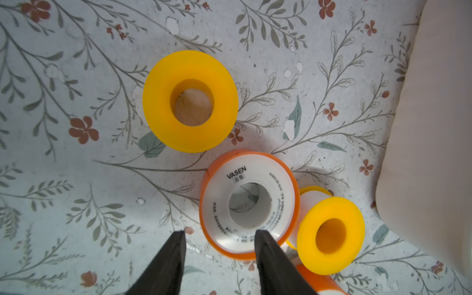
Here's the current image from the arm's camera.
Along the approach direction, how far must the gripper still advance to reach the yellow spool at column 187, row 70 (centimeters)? 4.7
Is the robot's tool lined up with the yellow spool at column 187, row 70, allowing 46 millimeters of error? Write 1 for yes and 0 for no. 0
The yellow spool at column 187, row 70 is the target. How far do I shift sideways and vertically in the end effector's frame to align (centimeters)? 2.3 left, 8.1 up
